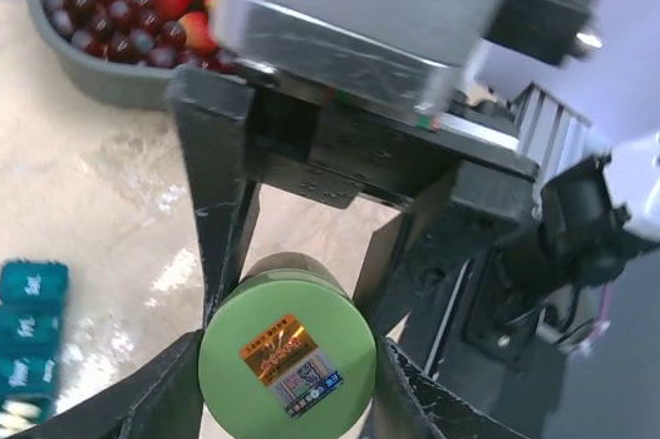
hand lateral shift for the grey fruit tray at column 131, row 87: left by 5.3 in
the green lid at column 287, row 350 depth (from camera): 5.2 in
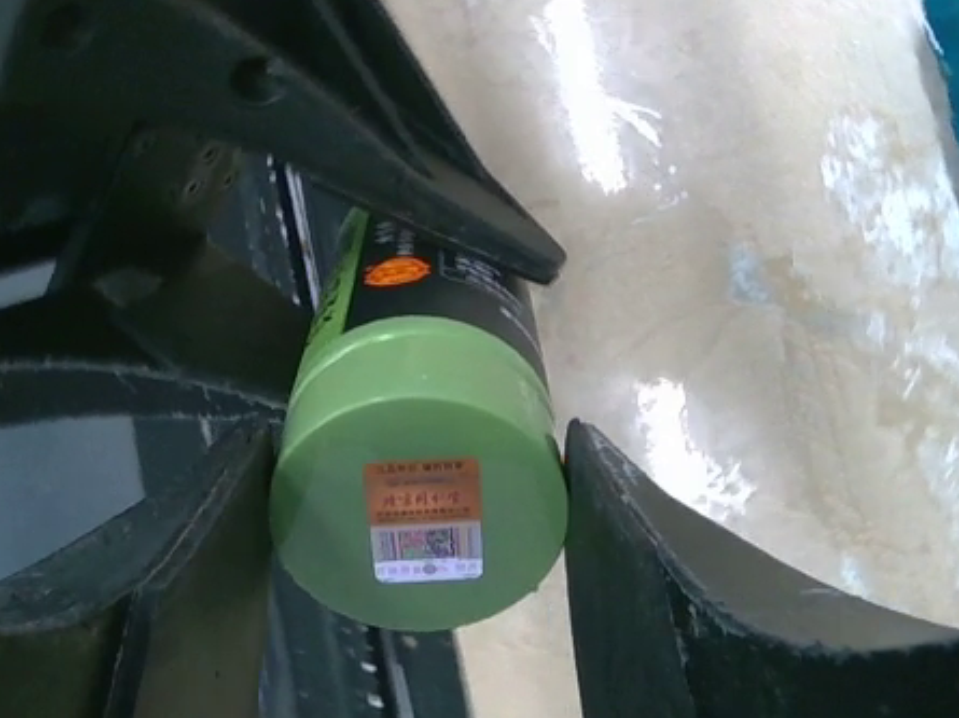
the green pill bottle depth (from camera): 5.2 in
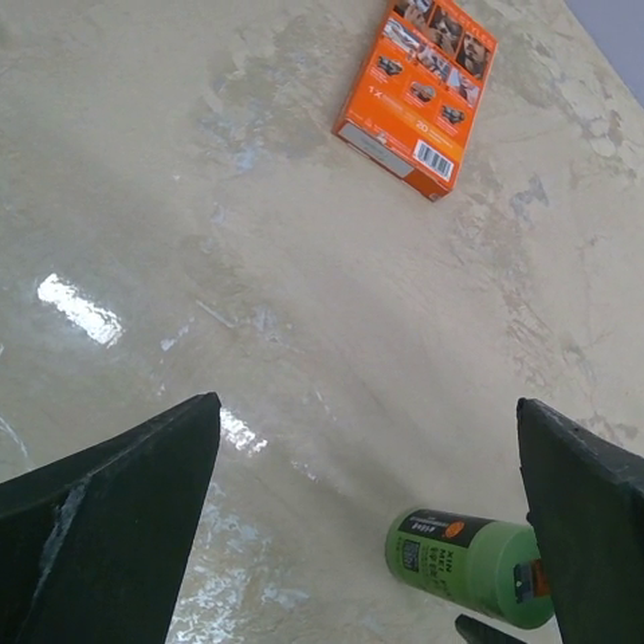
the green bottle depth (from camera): 10.5 in
